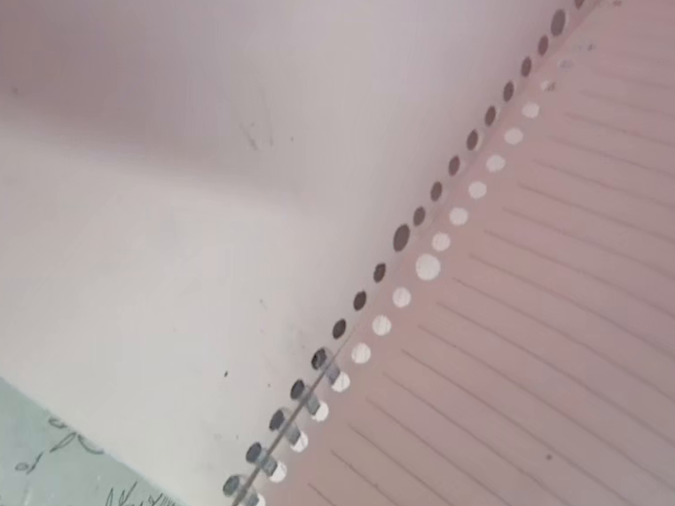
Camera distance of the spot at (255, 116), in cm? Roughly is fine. approximately 13 centimetres
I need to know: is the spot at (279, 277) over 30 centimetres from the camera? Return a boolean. false
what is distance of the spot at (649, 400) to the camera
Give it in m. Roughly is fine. approximately 0.17 metres
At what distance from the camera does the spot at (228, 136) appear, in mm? approximately 126 millimetres
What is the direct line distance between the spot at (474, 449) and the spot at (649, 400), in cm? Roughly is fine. approximately 5 centimetres
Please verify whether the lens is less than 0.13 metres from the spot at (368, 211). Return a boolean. false
